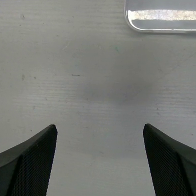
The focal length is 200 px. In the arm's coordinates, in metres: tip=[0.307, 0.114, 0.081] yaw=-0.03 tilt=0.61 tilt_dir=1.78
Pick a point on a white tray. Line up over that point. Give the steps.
White tray: at (173, 22)
Spot straight below the gripper: (112, 98)
Error right in the picture ~ 0.058 m
Error up in the picture ~ 0.078 m
Picture right, in the arm's axes = (cos(yaw), sin(yaw)) = (cos(-0.03), sin(-0.03)) = (1.000, -0.030)
Picture up, in the arm's axes = (-sin(yaw), cos(yaw)) = (0.030, 1.000)
Move = error right * picture right + error up * picture up = 0.058 * (1.000, -0.030) + 0.078 * (0.030, 1.000) = (0.060, 0.076) m
Goal = tip + move = (0.307, 0.114) + (0.060, 0.076) = (0.367, 0.190) m
Length of the move = sqrt(0.060**2 + 0.076**2) = 0.097 m
Lined up to begin with (within 0.02 m)? 0.097 >= 0.02, so no
